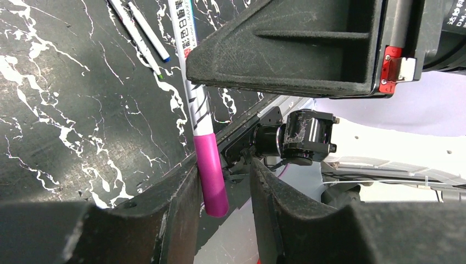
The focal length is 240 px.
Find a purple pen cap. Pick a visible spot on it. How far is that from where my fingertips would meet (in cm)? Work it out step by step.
Where the fingertips would meet: at (225, 164), depth ≈ 14.9 cm
Purple pen cap: at (212, 183), depth ≈ 12.0 cm
Ahead = object depth - fingertip depth = 12.0 - 14.9 = -2.9 cm
Right of the fingertips ≈ -0.6 cm
Down from the fingertips ≈ 0.6 cm
Straight-line distance = √(ahead² + right² + down²) = √((-2.9)² + (-0.6)² + 0.6²) = 3.0 cm
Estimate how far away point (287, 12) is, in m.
0.11
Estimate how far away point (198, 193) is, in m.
0.13
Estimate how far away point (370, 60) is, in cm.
10.0
